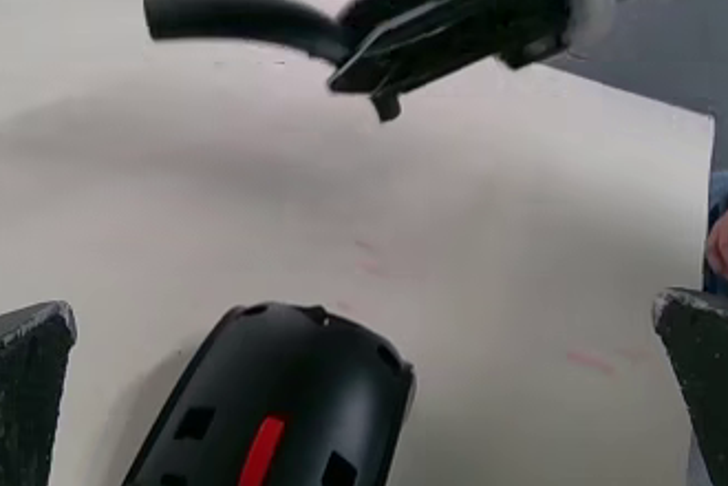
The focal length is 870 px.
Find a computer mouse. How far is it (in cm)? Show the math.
Location: (263, 465)
Opposite edges: (176, 389), (384, 480)
Span in pixels = √((384 − 176)² + (480 − 389)²) = 227 px
Actual span ≈ 5.6 cm
Distance = focal length × actual span ÷ span in pixels = 870 × 5.6 ÷ 227 = 21.5 cm
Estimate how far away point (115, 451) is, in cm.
22.7
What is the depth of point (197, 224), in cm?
34.7
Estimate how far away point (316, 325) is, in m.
0.244
